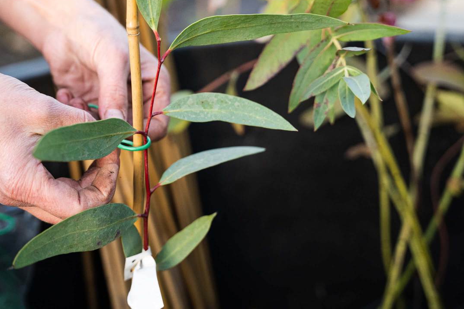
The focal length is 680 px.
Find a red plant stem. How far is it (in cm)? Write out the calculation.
Pixel: (145, 138)
Opposite edges: (143, 249), (156, 31)
Size in the image = √((156 − 143)² + (249 − 31)²) = 218 px
Physical size ≈ 16.3 cm
Depth = focal length × physical size ÷ size in the image = 680 × 16.3 ÷ 218 = 50.8 cm
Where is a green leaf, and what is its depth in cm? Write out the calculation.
Pixel: (248, 27)
Opposite edges: (172, 42), (343, 23)
Size in the image = √((343 − 172)² + (42 − 23)²) = 172 px
Physical size ≈ 11.4 cm
Depth = focal length × physical size ÷ size in the image = 680 × 11.4 ÷ 172 = 45.1 cm
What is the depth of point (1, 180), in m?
0.502
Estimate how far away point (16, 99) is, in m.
0.504
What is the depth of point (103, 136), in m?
0.453
